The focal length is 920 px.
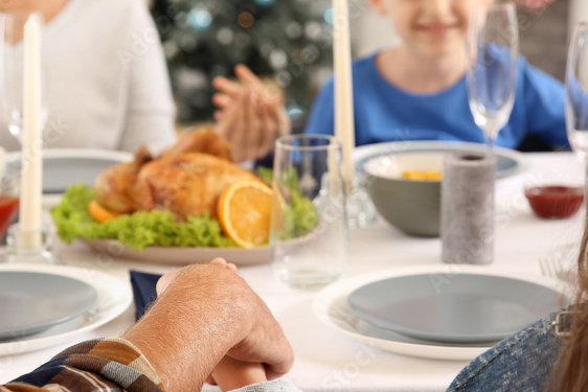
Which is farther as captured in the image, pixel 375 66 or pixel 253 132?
pixel 375 66

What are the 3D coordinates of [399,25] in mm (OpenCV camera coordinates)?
(275, -448, 2463)

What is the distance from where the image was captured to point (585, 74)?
144 cm

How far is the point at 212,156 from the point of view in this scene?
1.44 metres

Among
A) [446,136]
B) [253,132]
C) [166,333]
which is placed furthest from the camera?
[446,136]

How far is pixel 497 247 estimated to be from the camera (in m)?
1.40

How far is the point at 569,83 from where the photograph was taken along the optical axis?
147 centimetres

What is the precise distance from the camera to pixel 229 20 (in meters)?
4.57

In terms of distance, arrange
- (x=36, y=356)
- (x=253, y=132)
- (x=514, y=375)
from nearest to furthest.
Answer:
(x=514, y=375)
(x=36, y=356)
(x=253, y=132)

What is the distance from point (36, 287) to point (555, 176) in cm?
105

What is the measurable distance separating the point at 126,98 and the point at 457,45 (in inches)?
37.3

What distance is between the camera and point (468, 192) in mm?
1289

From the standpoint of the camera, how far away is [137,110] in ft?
8.69

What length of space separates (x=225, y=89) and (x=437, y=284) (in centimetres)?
82

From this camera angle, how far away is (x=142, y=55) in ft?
8.66

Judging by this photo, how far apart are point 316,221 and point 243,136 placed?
61 cm

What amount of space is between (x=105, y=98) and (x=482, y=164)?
1616 mm

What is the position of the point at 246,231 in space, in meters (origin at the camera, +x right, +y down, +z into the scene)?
(-0.07, 0.05, 1.31)

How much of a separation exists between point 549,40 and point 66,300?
4865 mm

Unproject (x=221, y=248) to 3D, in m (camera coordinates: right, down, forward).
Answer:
(-0.10, 0.07, 1.27)

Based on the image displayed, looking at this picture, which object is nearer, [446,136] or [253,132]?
[253,132]

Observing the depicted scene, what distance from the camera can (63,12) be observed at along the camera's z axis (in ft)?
8.61

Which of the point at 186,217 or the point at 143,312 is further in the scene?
the point at 186,217
